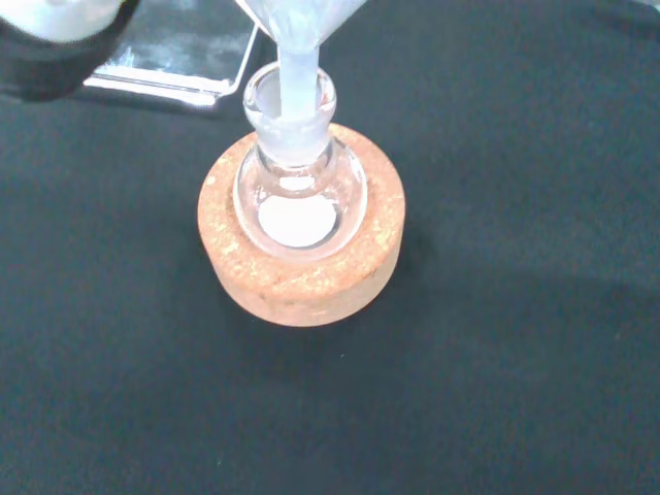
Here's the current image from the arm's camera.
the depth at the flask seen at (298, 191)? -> 22.1cm
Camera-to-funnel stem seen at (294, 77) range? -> 17.8cm
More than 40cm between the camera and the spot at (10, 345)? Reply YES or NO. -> NO
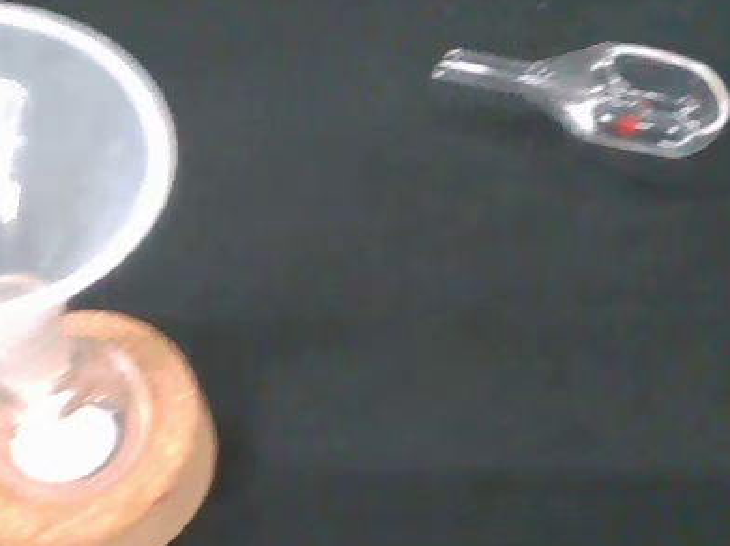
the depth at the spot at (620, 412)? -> 36.7cm
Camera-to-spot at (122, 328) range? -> 35.4cm
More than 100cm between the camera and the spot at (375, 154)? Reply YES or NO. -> NO
